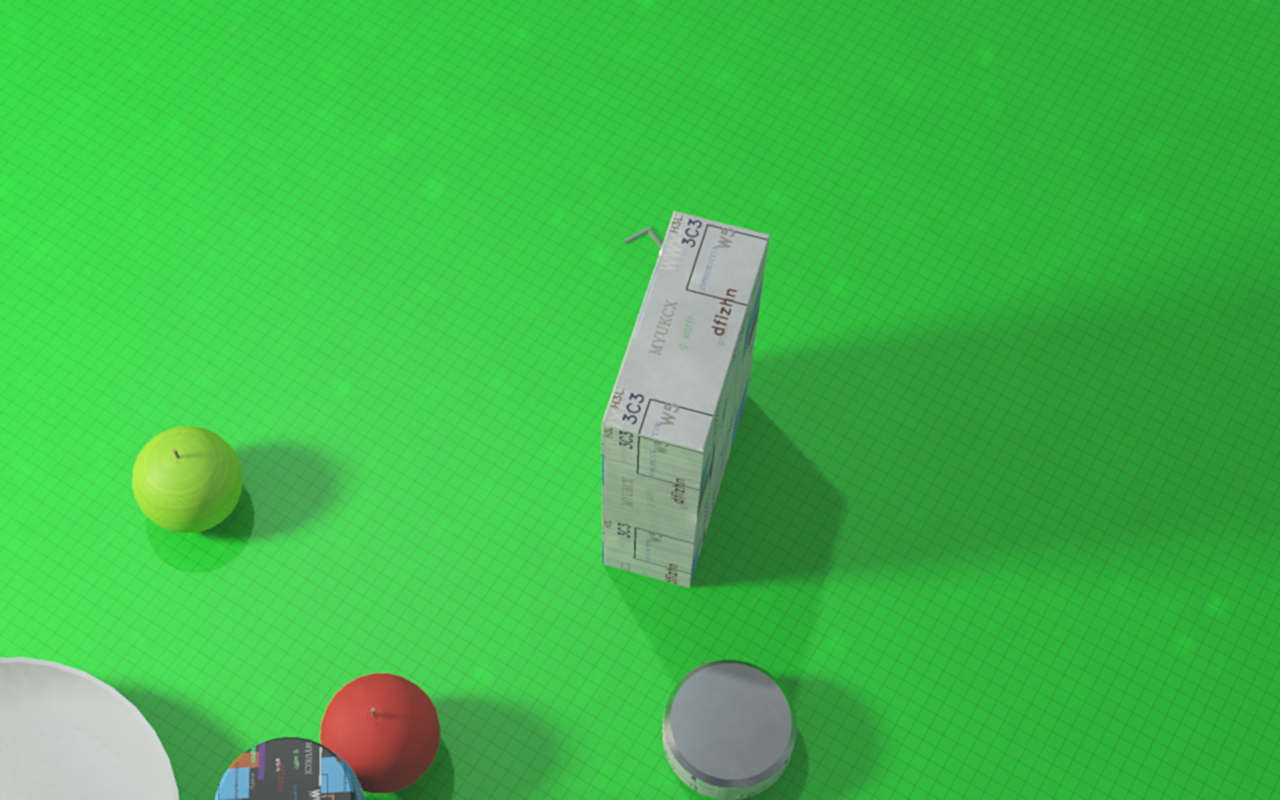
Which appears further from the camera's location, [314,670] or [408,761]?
[314,670]

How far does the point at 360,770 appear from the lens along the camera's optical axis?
1.136 meters

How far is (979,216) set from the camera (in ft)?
4.610

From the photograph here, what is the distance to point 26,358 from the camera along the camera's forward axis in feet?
4.371

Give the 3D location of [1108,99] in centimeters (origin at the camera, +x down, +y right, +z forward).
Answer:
(-23.7, 36.9, 146.0)

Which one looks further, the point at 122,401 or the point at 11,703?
the point at 122,401

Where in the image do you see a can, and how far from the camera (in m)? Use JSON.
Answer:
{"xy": [729, 729], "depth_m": 1.173}

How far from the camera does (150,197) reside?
1401 millimetres

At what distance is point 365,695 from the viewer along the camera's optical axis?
3.759 feet

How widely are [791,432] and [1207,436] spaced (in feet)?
0.973

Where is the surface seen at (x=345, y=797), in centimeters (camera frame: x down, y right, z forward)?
(22.6, -16.8, 105.5)

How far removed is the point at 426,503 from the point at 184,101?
0.402 meters

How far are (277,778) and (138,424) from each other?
351 millimetres

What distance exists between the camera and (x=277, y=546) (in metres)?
1.266

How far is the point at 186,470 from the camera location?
121.9cm

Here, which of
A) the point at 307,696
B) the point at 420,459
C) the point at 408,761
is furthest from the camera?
the point at 420,459

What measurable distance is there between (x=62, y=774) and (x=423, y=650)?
241 millimetres

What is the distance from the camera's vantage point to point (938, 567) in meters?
1.267
